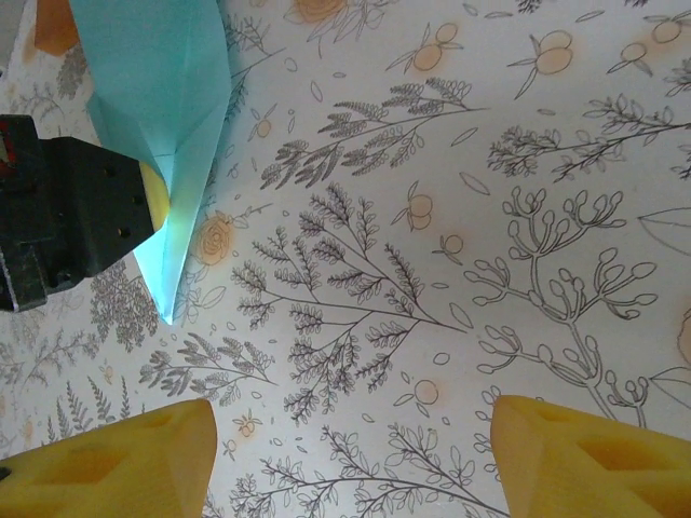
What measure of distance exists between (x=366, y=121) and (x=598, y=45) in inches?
3.42

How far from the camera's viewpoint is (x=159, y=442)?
71 mm

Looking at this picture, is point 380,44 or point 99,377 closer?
point 380,44

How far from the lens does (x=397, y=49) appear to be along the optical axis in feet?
0.576

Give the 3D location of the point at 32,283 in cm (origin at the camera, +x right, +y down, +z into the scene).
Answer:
(-11.0, 0.9, 14.5)

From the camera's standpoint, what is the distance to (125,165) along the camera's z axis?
0.634 feet

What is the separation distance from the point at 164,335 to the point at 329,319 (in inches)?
4.65

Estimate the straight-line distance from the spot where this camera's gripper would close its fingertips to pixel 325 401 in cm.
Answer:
8.9

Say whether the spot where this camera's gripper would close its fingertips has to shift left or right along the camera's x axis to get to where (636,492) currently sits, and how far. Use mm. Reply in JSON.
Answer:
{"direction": "right", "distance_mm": 39}

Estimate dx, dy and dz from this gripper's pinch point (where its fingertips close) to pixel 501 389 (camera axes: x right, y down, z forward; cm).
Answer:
(5.0, 0.8, 4.7)

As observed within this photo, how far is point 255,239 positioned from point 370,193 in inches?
2.67

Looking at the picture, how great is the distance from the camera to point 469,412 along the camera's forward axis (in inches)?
5.70

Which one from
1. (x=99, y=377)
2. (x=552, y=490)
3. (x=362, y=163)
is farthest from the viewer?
(x=99, y=377)

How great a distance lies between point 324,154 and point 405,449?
0.127 m

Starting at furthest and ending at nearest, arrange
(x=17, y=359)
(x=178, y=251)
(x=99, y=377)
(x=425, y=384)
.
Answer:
(x=17, y=359) > (x=99, y=377) > (x=178, y=251) > (x=425, y=384)

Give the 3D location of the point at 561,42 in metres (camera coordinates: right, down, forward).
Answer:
(0.072, -0.073, 0.140)

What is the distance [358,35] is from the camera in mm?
187

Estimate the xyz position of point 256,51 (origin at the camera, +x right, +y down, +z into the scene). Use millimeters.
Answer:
(-49, -111, 224)

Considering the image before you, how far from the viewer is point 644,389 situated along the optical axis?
0.390 ft

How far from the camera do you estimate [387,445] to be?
0.160 metres

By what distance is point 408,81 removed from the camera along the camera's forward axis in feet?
0.562

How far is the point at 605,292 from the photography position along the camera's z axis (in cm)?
12.6

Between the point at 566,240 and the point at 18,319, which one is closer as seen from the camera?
the point at 566,240

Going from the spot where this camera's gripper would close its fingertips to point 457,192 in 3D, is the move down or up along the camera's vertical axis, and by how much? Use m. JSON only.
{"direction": "up", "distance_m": 0.060}

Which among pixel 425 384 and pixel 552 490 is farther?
pixel 425 384

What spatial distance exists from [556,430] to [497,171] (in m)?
0.098

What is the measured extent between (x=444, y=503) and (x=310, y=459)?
0.195ft
